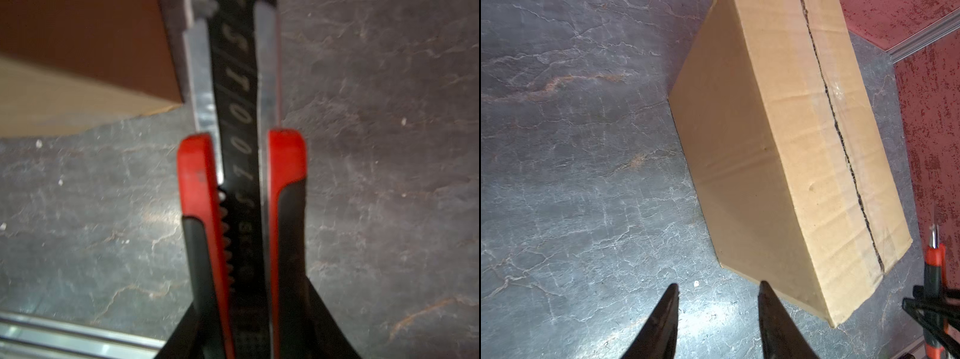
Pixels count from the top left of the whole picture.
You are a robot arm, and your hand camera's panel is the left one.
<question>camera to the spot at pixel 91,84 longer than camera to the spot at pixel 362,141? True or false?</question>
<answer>False.</answer>
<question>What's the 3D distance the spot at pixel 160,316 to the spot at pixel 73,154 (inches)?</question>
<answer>8in.</answer>
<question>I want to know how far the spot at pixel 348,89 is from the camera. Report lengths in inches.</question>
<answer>7in.</answer>
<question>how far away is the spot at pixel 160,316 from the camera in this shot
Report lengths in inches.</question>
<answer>10in.</answer>
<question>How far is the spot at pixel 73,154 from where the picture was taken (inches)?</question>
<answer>9in.</answer>
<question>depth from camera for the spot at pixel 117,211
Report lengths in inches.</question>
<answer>9in.</answer>
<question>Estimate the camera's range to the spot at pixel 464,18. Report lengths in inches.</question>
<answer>6in.</answer>
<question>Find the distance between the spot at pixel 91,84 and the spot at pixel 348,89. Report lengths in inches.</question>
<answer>7in.</answer>
